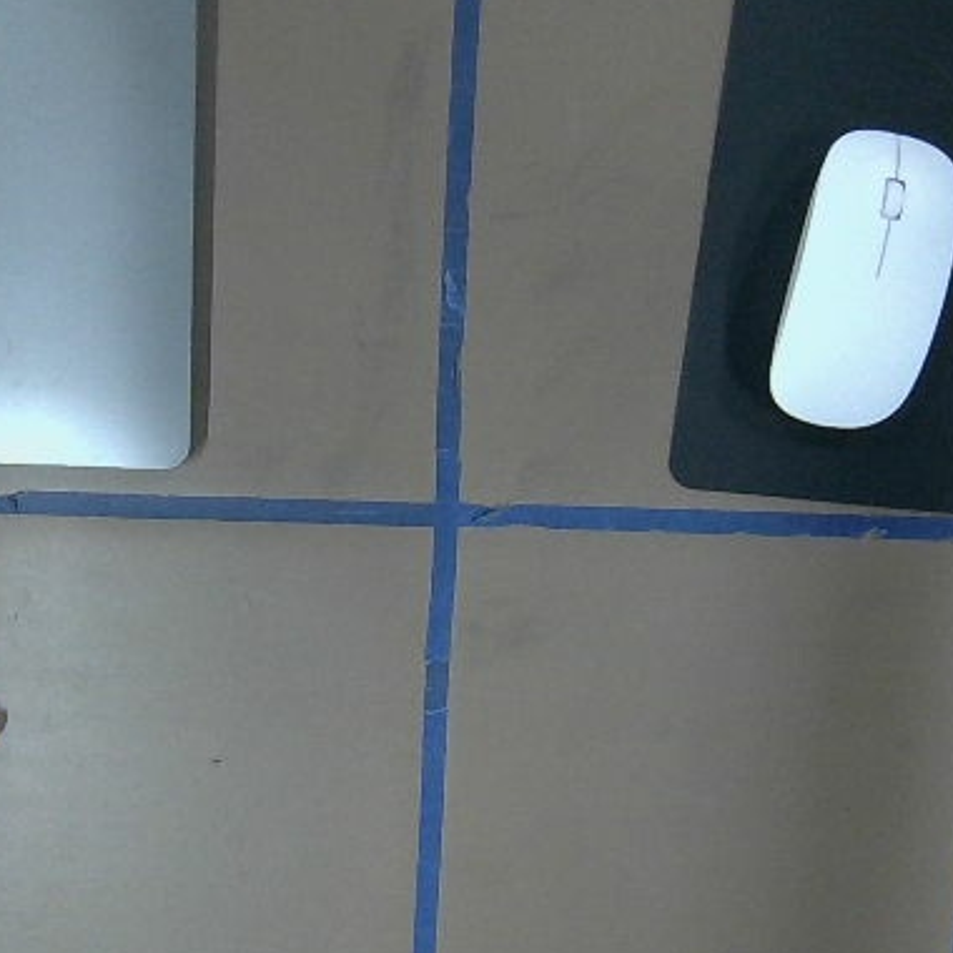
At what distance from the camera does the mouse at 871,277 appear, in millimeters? around 441 mm
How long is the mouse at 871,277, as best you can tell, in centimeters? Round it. around 11 cm
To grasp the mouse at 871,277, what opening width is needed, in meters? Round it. around 0.06 m
